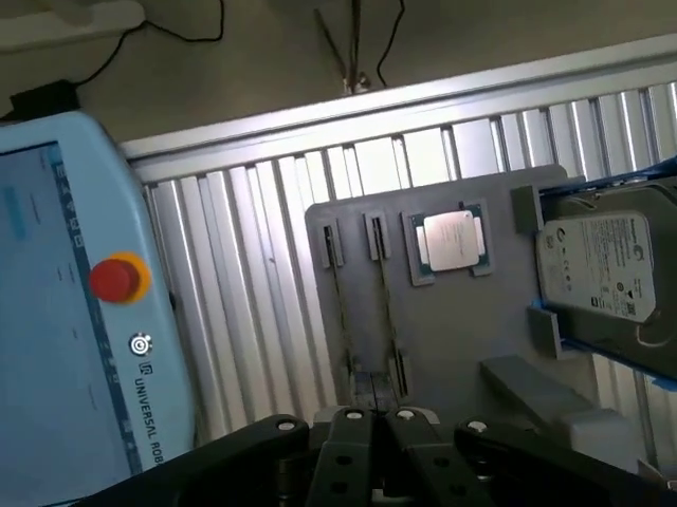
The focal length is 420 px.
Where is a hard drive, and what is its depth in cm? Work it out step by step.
Pixel: (607, 238)
Opposite edges: (606, 185), (606, 354)
Span in pixels = 354 - 185 = 169 px
Actual span ~ 10.3 cm
Depth = focal length * actual span / span in pixels = 420 * 10.3 / 169 = 25.6 cm
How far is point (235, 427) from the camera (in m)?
0.340
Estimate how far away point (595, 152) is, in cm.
33.0
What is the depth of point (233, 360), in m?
0.338
